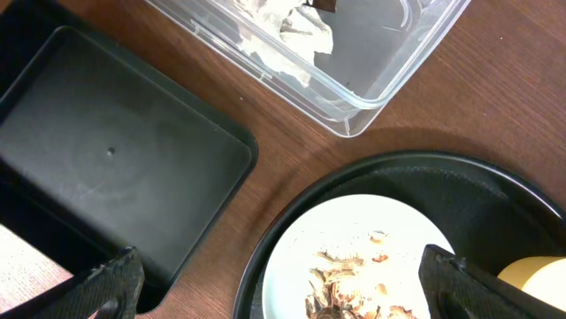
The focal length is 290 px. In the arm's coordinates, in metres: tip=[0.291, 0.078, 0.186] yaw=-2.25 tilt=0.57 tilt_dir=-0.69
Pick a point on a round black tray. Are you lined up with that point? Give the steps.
Round black tray: at (500, 221)
Spot straight below the gripper: (280, 217)
Offset right in the image ≈ 0.222 m
Offset up in the image ≈ -0.004 m
Image right, in the arm's axes = (cos(yaw), sin(yaw)) = (cos(-2.25), sin(-2.25)) = (-0.628, -0.778)
Image up, in the arm's axes = (-sin(yaw), cos(yaw)) = (0.778, -0.628)
Move = offset right × image right + offset up × image up = 0.222 × (-0.628, -0.778) + (-0.004) × (0.778, -0.628) = (-0.143, -0.170) m
New position = tip + move = (0.291, 0.078) + (-0.143, -0.170) = (0.148, -0.092) m
Distance to move = √((-0.143)² + (-0.170)²) = 0.222 m
Lined up (within 0.02 m)? 0.222 ≥ 0.02, so no
